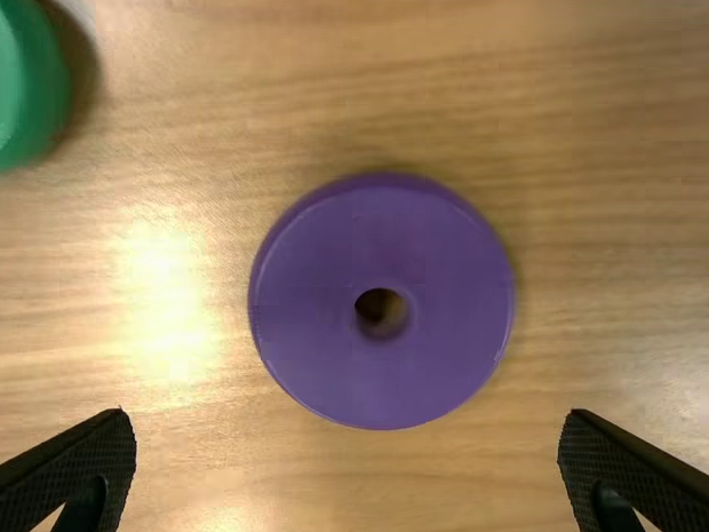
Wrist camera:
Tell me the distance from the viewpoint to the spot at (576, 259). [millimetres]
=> 141
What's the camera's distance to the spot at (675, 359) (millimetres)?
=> 149
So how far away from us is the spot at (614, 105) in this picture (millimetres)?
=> 130
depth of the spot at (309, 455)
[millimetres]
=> 160
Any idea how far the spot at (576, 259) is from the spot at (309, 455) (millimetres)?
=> 114
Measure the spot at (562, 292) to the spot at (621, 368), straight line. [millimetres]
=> 36
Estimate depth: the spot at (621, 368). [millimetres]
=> 150
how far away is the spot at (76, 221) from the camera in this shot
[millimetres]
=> 140
